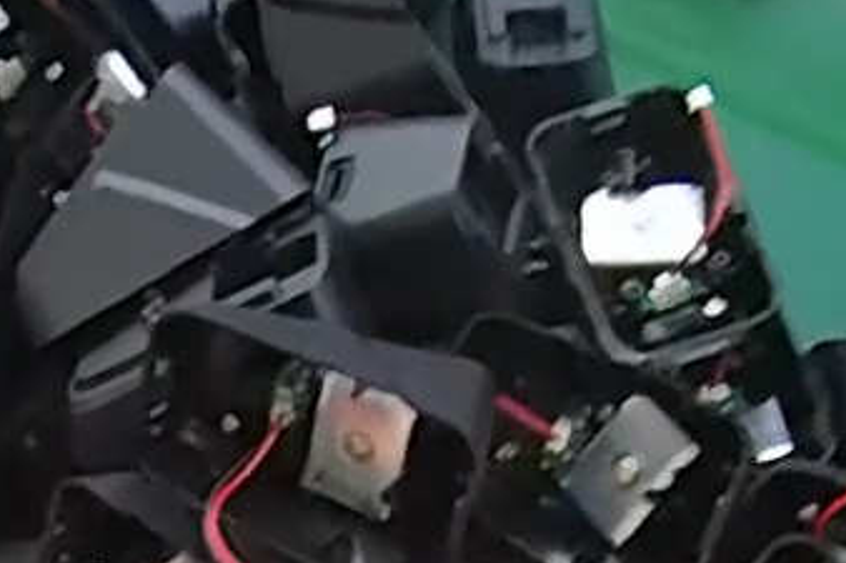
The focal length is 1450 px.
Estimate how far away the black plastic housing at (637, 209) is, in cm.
35.1
